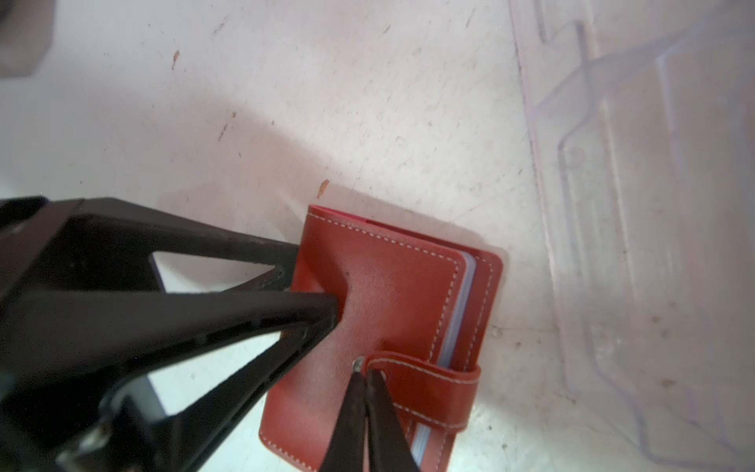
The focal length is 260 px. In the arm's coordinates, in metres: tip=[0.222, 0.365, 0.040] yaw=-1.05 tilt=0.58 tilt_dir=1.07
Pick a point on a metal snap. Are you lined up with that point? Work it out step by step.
Metal snap: pixel (359, 364)
Going straight down, the gripper lands at: (379, 354)
Error right in the picture ≈ -0.004 m
Error up in the picture ≈ 0.003 m
Picture right, in the arm's axes = (cos(yaw), sin(yaw)) = (cos(-1.05), sin(-1.05)) = (0.498, -0.867)
Picture up, in the arm's axes = (-sin(yaw), cos(yaw)) = (0.867, 0.498)
Move = error right × picture right + error up × picture up = -0.004 × (0.498, -0.867) + 0.003 × (0.867, 0.498) = (0.001, 0.005) m
Goal = tip + move = (0.222, 0.365) + (0.001, 0.005) = (0.223, 0.370) m
Length of the move = √(0.001² + 0.005²) = 0.005 m
Lined up (within 0.02 m)? 0.005 < 0.02, so yes
